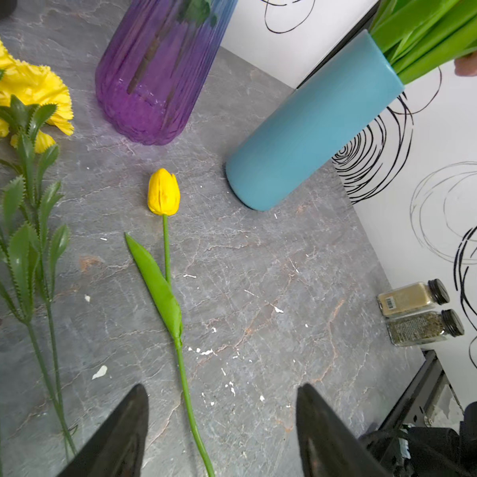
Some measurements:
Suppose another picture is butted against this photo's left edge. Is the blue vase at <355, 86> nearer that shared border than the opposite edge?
no

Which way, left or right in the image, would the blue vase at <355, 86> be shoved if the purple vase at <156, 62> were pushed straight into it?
right

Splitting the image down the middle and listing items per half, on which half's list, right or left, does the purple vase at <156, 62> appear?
left

